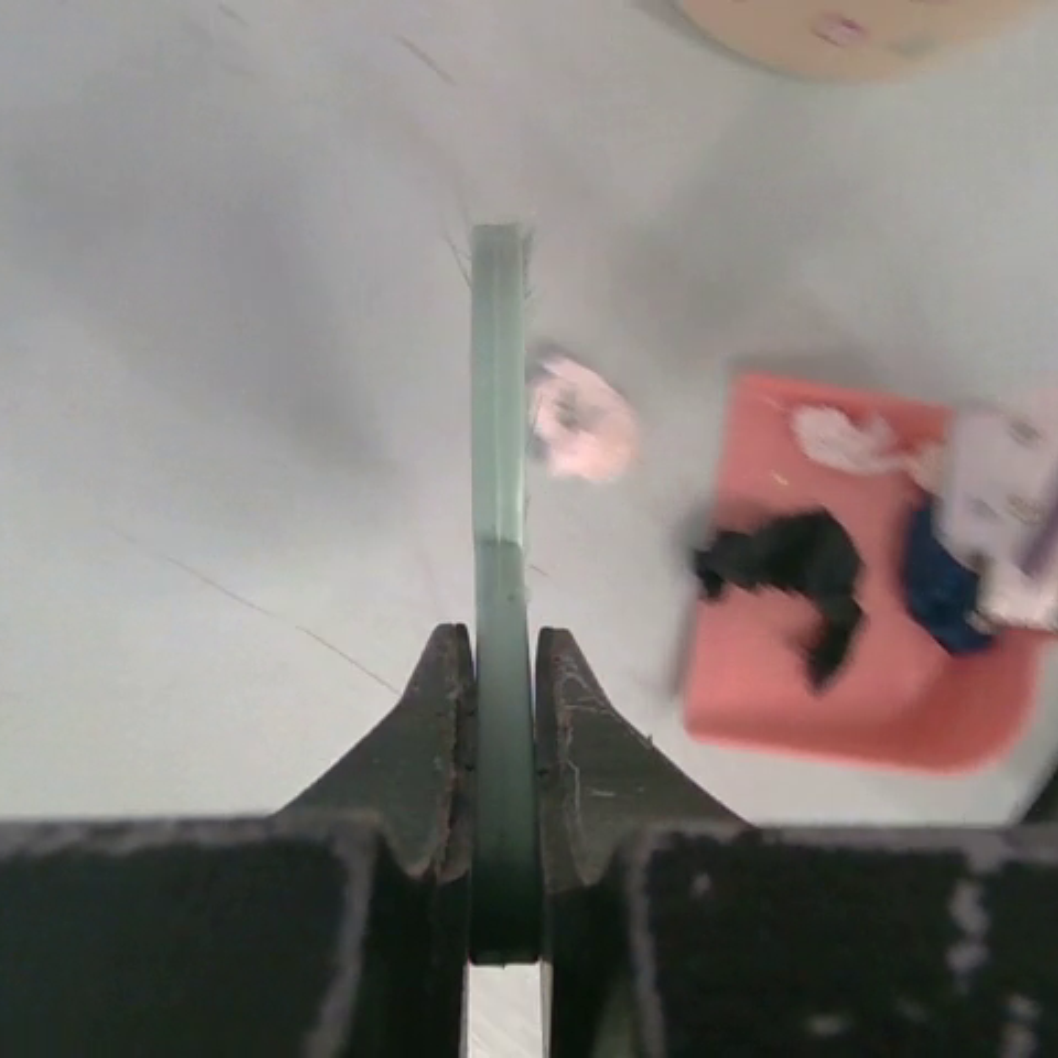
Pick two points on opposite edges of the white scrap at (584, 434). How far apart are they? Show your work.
True size ≈ 4.4 cm
Endpoints: (584, 364), (584, 479)
Apparent size = 479 − 364 = 115 px
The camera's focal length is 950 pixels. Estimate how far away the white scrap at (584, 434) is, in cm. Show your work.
Depth = focal length × true size ÷ apparent size = 950 × 4.4 ÷ 115 = 36.3 cm
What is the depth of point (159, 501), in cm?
32.9
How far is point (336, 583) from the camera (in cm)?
34.2
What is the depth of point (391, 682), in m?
0.35
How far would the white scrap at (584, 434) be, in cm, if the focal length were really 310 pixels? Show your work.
Depth = focal length × true size ÷ apparent size = 310 × 4.4 ÷ 115 = 11.9 cm
